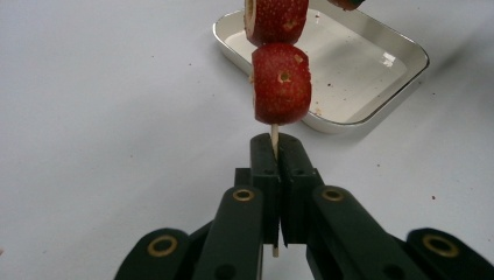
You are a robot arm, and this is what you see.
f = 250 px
depth of the spot at pixel [168, 53]
Roughly is fine. Don't use digits. Twenty-one centimetres
Tell me the distance from the camera to the thin wooden stick @ [274, 142]. Roughly is fine. Don't use digits. Nine centimetres
How far into the scene is the spot at pixel [435, 118], counting from the camera? Roughly is fine. Don't use digits. Twenty centimetres
Is the spot at pixel [213, 146] nearer the camera than the spot at pixel [367, 71] is? Yes or no? Yes
